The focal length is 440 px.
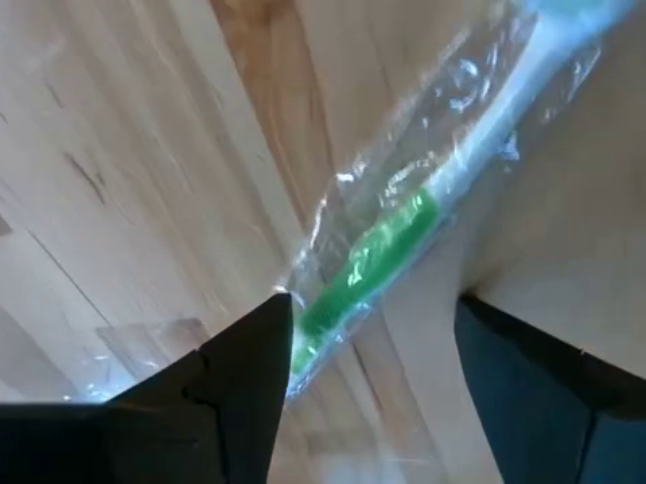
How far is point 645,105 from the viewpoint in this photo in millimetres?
69

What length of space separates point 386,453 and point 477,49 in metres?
0.12

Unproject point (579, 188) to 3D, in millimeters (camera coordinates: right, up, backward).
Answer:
(47, 10, -79)

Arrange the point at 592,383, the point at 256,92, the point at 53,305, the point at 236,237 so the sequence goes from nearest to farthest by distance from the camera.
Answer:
the point at 592,383 < the point at 256,92 < the point at 236,237 < the point at 53,305

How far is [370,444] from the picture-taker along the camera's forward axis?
0.14 metres

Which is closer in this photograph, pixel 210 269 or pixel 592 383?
pixel 592 383

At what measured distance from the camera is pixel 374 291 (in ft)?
0.33

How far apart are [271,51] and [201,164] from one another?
2.9 cm

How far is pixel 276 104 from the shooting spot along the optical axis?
0.272 feet

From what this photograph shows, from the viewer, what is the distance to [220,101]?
85mm

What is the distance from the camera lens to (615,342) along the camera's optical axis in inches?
3.79

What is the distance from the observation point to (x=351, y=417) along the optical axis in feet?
0.44

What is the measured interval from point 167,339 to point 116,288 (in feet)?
0.07

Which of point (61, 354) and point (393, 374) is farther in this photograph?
point (61, 354)

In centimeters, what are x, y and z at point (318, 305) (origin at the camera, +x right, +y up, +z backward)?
(-0.1, -1.6, -10.8)

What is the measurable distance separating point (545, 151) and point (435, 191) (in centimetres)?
2.0

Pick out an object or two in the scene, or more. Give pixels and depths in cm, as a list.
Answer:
- wrapped green toothbrush [370,262]: 9.7 cm

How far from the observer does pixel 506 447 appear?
0.08 m
